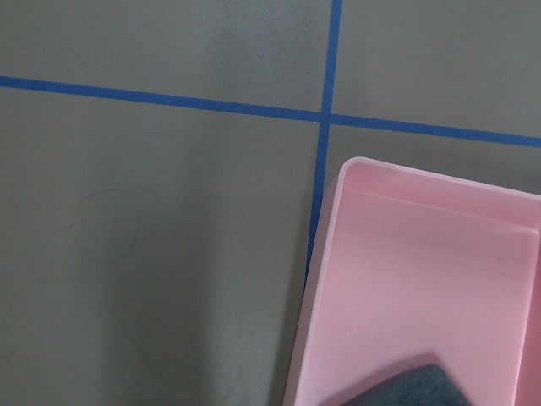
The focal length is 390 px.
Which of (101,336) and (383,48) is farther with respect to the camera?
(383,48)

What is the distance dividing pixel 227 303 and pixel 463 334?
0.766ft

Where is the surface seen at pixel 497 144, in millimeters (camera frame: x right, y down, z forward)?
(231, -59, 399)

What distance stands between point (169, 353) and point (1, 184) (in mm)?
226

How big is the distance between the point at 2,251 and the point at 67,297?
74 millimetres

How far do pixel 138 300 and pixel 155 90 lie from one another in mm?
203

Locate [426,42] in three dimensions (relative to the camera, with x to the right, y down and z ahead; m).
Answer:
(0.159, -0.164, 0.402)

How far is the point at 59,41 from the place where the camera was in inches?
15.01

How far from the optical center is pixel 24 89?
1.237 feet

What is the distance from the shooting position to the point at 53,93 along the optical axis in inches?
14.89

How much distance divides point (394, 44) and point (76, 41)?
1.041 feet

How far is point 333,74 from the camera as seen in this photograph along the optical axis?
15.53 inches

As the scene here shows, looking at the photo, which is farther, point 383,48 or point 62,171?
point 383,48

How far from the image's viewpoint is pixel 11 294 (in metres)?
0.365

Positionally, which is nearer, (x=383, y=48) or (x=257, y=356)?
(x=257, y=356)

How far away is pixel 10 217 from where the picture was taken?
1.212 ft

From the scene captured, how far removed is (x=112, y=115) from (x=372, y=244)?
11.16 inches

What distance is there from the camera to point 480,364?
0.383 m

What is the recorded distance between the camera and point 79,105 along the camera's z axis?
0.379m

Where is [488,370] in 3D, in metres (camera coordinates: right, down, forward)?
(0.213, 0.166, 0.383)

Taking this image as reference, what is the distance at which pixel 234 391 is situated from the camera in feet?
1.215
